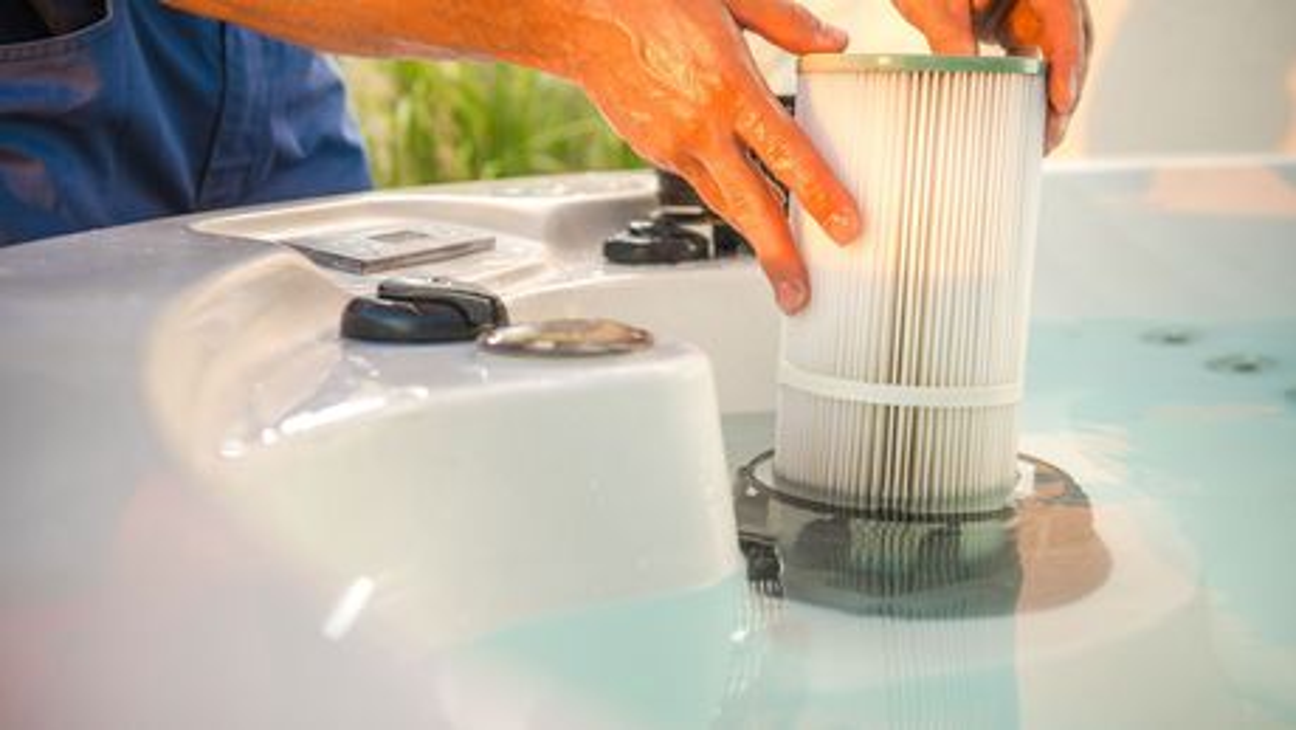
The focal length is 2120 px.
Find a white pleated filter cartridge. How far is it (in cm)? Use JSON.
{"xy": [917, 283], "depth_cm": 111.6}
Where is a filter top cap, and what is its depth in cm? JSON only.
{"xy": [917, 63], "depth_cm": 108.3}
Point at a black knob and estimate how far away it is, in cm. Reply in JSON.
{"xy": [424, 311], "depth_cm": 103.8}
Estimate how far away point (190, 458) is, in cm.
89.7
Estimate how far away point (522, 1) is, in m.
1.16
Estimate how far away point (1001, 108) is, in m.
1.10
